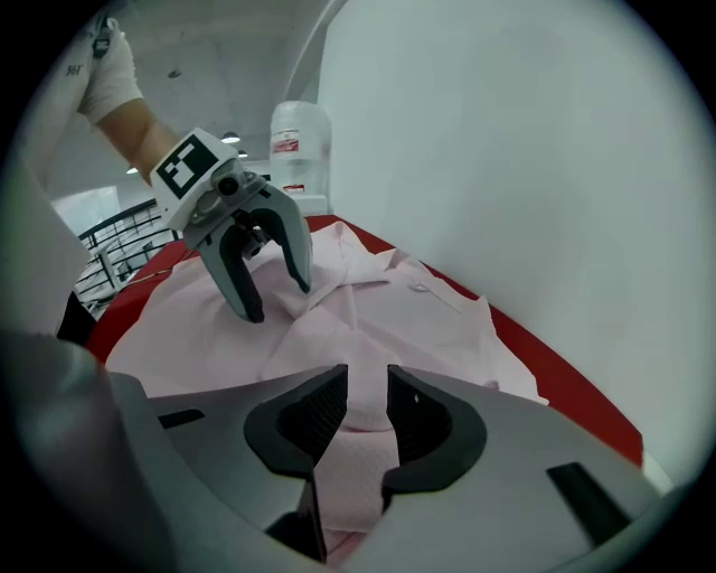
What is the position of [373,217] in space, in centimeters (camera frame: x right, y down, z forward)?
(2.5, -22.3, 53.8)

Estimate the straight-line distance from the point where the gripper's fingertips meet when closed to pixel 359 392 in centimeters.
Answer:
4.9

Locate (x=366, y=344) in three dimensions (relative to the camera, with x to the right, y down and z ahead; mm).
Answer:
(1, 65, 178)

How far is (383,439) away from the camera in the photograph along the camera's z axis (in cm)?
10.1

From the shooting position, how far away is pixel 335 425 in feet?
0.288

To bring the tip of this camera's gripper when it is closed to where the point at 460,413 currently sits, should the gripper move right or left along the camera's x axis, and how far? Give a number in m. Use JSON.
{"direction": "right", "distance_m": 0.044}

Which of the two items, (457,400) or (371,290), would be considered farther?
(371,290)

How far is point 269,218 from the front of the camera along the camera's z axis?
0.145 m

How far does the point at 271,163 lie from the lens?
26.10 inches

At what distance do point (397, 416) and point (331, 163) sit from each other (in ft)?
3.101

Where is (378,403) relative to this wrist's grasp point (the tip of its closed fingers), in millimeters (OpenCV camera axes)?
(18, 48, 19)

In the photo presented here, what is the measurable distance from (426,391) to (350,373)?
3.68 inches

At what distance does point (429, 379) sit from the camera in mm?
83

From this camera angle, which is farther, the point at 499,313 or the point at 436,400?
the point at 499,313

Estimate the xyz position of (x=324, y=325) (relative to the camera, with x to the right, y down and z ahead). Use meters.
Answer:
(-0.048, 0.048, 0.193)

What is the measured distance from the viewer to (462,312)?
238 mm

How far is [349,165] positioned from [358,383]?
2.365 ft

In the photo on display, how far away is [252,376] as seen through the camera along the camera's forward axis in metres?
0.127

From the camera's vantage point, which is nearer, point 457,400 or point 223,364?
point 457,400

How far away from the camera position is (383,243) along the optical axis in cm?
48.5

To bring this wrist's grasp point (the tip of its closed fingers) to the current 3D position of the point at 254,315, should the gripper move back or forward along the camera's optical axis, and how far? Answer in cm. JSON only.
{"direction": "forward", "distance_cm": 2.4}

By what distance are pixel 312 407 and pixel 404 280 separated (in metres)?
0.276

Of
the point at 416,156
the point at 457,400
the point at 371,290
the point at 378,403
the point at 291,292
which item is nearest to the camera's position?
the point at 457,400

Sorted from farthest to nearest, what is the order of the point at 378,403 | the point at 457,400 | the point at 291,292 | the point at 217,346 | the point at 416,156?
the point at 416,156 > the point at 291,292 > the point at 217,346 > the point at 378,403 > the point at 457,400

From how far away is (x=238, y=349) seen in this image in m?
0.147

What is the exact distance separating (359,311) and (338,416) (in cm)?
14.2

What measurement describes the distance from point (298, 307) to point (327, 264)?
0.129 m
